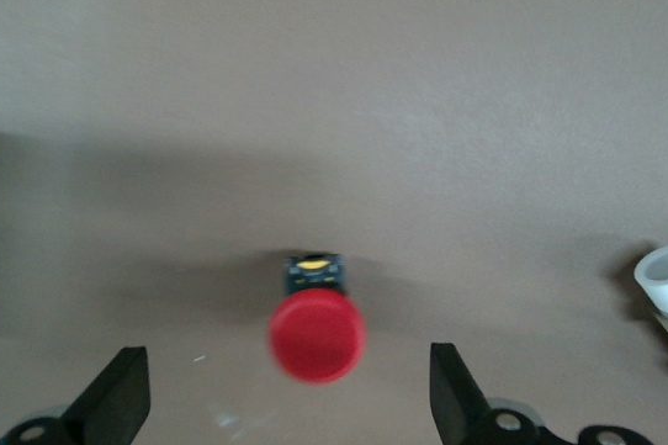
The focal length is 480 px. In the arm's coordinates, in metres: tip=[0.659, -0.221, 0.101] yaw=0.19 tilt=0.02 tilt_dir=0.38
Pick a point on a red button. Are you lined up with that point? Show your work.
Red button: at (316, 337)
Going straight down, the gripper lands at: (294, 324)
Error right in the picture ~ 0.008 m
Error up in the picture ~ -0.006 m
Picture right, in the arm's axes = (cos(yaw), sin(yaw)) = (cos(0.19), sin(0.19)) = (0.982, 0.189)
Picture up, in the arm's axes = (-sin(yaw), cos(yaw)) = (-0.189, 0.982)
Move = error right * picture right + error up * picture up = 0.008 * (0.982, 0.189) + (-0.006) * (-0.189, 0.982) = (0.009, -0.004) m
Goal = tip + move = (0.659, -0.221) + (0.009, -0.004) = (0.668, -0.225) m
Distance to move = sqrt(0.009**2 + (-0.004)**2) = 0.010 m
Lined up (within 0.02 m)? 0.010 < 0.02, so yes
